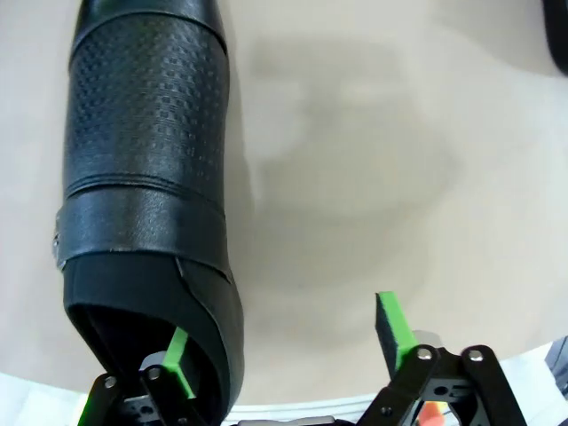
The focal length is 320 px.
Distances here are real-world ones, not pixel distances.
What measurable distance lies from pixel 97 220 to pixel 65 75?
0.412 ft

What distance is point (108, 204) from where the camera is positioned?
9.7cm

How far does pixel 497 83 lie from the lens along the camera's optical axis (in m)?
0.16

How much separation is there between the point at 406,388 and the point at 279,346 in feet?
0.53

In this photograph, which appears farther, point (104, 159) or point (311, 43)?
point (311, 43)

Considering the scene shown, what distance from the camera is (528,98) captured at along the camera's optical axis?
0.16m

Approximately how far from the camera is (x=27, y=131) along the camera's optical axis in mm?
161

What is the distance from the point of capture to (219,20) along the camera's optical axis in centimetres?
13.1

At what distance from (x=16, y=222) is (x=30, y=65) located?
11.8 cm

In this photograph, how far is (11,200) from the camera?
179mm

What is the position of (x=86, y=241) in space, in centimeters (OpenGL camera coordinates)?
(-6.7, -0.8, -9.4)

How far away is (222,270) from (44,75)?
170mm

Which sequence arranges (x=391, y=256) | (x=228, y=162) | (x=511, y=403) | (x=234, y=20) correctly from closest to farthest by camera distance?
(x=511, y=403) → (x=234, y=20) → (x=228, y=162) → (x=391, y=256)

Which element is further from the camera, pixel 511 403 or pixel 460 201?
pixel 460 201

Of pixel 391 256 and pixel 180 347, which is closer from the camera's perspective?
pixel 180 347

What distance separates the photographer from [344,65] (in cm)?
15.6

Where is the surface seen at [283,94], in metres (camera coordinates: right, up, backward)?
(-0.001, 0.065, -0.162)

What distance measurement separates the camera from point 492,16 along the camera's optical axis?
140 mm

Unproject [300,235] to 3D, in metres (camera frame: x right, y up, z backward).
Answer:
(0.009, -0.011, -0.193)

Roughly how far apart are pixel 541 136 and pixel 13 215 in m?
0.39

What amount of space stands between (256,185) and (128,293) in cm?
10.4

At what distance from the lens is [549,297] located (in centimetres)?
22.5

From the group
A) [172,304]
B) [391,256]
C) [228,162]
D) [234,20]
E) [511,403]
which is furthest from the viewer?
[391,256]
